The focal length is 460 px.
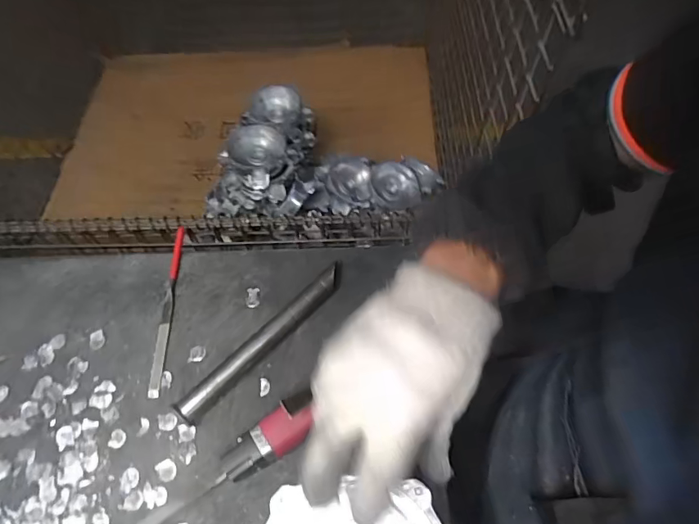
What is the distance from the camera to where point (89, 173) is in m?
1.499

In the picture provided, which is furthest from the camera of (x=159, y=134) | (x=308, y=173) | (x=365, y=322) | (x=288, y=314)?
(x=159, y=134)

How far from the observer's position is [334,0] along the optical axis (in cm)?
153.3

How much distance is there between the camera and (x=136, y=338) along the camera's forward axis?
439mm

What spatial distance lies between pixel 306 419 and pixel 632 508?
9.27 inches

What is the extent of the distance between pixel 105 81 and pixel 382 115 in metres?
0.900

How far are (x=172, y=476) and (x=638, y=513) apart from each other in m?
0.344

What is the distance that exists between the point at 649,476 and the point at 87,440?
42.9cm

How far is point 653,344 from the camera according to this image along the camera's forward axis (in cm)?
30.4

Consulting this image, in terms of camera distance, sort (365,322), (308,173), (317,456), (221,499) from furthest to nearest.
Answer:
(308,173), (221,499), (365,322), (317,456)

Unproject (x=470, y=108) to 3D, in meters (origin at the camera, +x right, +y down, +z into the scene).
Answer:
(0.274, -0.348, 1.036)

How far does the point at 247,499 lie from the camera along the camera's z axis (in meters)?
0.365

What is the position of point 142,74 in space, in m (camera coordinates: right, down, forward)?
(-0.696, -0.630, 1.534)

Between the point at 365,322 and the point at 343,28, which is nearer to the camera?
the point at 365,322

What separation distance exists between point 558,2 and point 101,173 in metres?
1.444

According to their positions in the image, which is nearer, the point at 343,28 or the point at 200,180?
the point at 200,180

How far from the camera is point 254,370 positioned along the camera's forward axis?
0.415 meters

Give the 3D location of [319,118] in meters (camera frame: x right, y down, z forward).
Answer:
(-0.092, -0.444, 1.412)

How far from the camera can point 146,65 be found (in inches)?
62.92

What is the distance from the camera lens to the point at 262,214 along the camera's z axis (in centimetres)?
109.1

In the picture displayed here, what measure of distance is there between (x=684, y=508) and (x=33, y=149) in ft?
5.748

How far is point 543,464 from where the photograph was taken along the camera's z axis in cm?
41.5

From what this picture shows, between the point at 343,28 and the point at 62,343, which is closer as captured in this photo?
the point at 62,343
